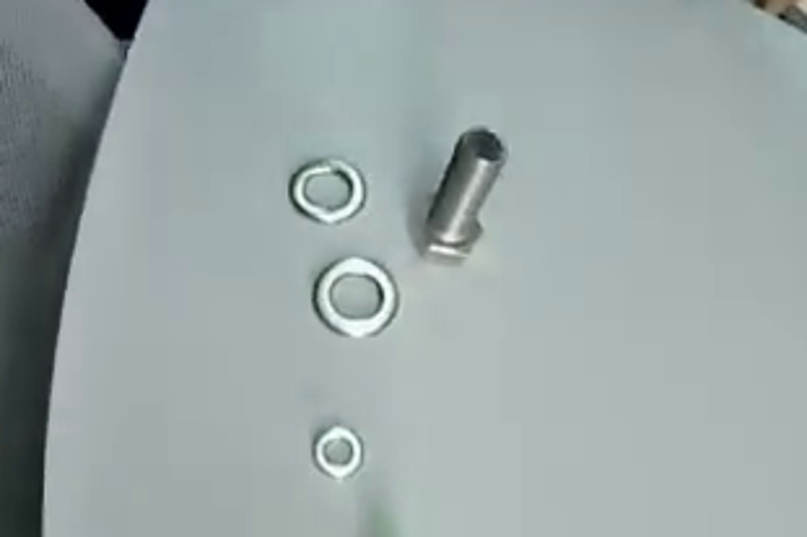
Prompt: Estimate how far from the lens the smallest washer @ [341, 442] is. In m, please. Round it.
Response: Around 0.21 meters.

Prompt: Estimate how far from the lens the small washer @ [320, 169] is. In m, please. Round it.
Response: Around 0.26 meters.

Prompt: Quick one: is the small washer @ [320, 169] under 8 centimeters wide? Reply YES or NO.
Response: YES

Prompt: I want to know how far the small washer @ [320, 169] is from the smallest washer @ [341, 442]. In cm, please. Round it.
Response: Just about 13 centimeters.

